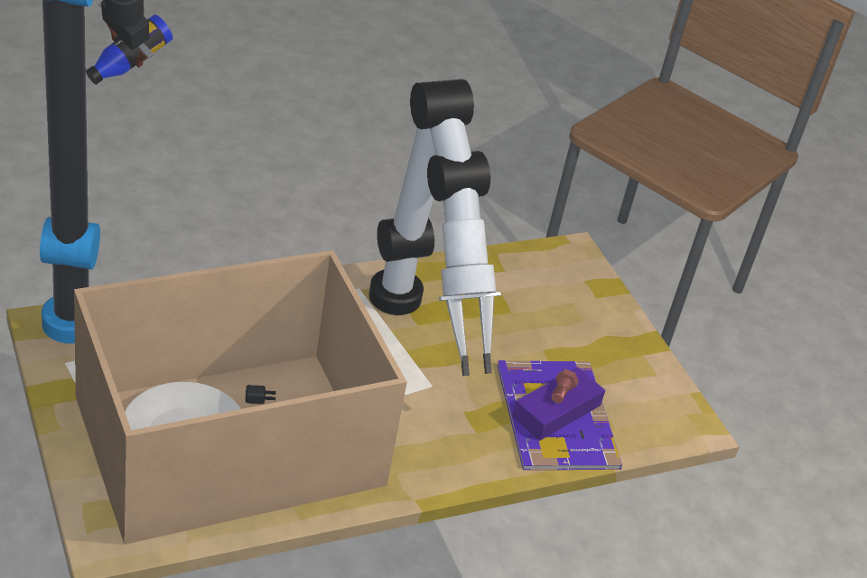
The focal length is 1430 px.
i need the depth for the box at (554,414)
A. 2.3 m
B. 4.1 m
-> A. 2.3 m
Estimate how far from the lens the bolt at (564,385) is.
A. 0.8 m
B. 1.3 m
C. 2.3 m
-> C. 2.3 m
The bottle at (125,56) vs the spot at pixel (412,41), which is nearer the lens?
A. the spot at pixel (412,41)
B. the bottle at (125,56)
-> B. the bottle at (125,56)
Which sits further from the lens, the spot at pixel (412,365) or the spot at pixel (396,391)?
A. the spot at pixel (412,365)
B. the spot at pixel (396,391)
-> A. the spot at pixel (412,365)
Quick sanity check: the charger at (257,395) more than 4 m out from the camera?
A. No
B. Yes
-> A. No
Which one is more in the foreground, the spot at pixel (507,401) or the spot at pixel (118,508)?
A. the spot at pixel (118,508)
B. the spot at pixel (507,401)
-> A. the spot at pixel (118,508)
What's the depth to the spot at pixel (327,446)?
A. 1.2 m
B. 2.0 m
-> B. 2.0 m
